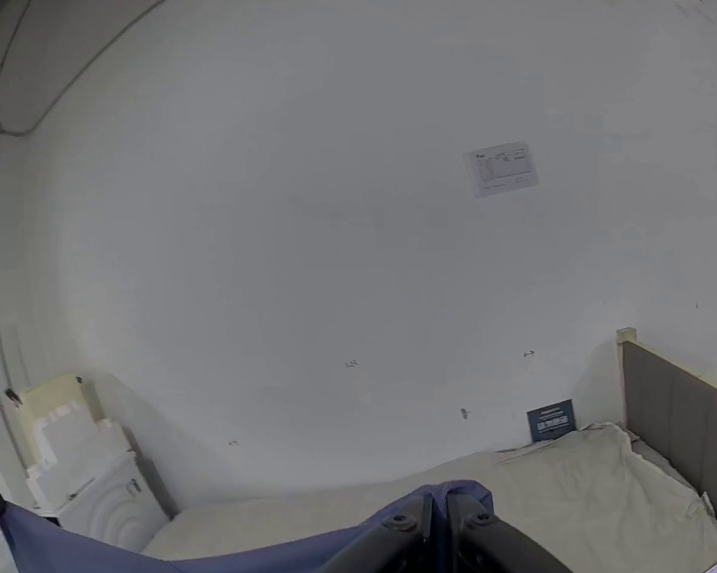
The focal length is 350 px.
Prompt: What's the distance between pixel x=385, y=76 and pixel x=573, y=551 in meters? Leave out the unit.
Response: 1.53

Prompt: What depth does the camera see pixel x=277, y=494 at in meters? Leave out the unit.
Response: 1.32

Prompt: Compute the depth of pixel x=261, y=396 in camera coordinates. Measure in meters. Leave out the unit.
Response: 1.30

